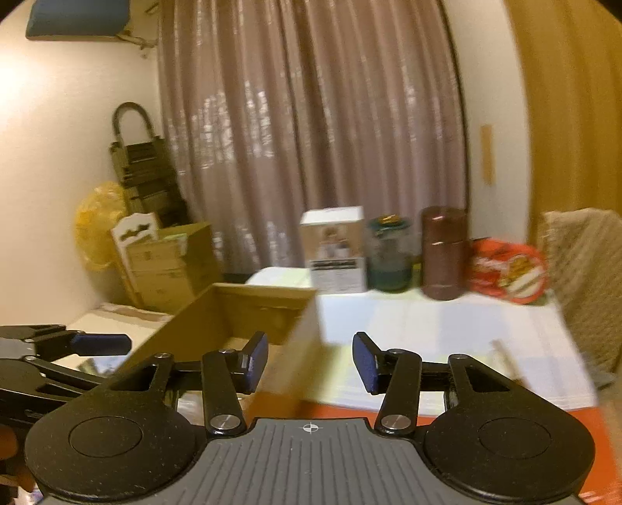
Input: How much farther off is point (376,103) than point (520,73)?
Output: around 2.8 feet
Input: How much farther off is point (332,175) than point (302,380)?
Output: around 3.6 feet
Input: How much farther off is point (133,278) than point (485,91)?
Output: around 1.8 feet
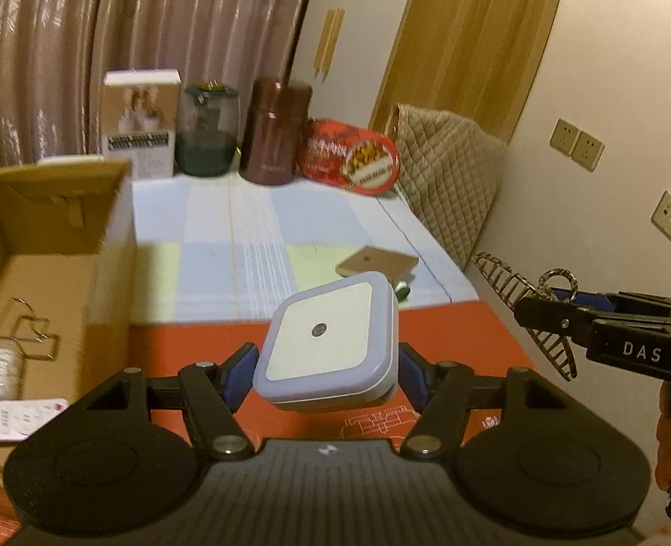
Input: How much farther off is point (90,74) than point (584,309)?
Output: around 2.5 feet
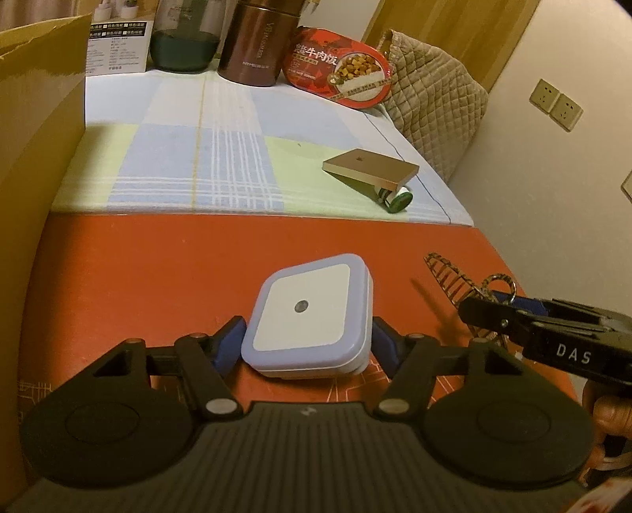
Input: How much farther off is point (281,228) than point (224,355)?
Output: around 0.4 feet
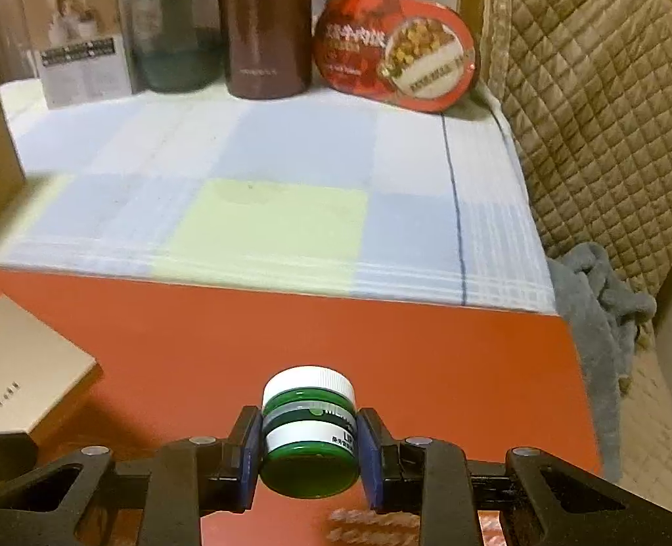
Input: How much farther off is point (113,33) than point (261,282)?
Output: around 0.6 feet
